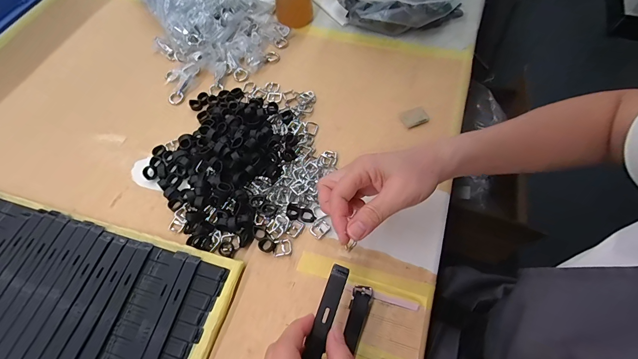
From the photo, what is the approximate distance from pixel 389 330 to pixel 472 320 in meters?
0.115

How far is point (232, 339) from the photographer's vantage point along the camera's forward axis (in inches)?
13.36

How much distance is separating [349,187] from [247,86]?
29.0 cm

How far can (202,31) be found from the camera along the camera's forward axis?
1.822 feet

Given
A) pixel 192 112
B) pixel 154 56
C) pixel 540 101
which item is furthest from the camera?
pixel 540 101

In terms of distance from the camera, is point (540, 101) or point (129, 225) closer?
point (129, 225)

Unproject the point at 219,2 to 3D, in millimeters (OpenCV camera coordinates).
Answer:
(-168, -298, 553)

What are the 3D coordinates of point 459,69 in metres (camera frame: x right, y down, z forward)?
(0.221, -0.174, 0.520)

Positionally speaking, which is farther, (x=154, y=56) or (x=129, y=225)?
(x=154, y=56)

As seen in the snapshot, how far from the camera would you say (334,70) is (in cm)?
52.5

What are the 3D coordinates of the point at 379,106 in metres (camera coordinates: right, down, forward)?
(0.089, -0.108, 0.488)

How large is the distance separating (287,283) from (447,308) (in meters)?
0.218

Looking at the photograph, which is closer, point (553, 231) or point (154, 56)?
point (154, 56)

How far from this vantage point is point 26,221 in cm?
40.4

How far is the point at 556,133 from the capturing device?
1.126 ft

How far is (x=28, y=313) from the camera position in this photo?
352 millimetres

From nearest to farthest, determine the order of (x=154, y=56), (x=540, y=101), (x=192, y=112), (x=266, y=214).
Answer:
(x=266, y=214) < (x=192, y=112) < (x=154, y=56) < (x=540, y=101)

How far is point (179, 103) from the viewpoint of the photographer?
1.671ft

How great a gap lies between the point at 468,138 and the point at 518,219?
2.307 feet

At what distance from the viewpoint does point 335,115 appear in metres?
0.482

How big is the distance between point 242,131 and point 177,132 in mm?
109

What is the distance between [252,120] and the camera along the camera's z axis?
0.458m

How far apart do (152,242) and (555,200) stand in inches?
36.55
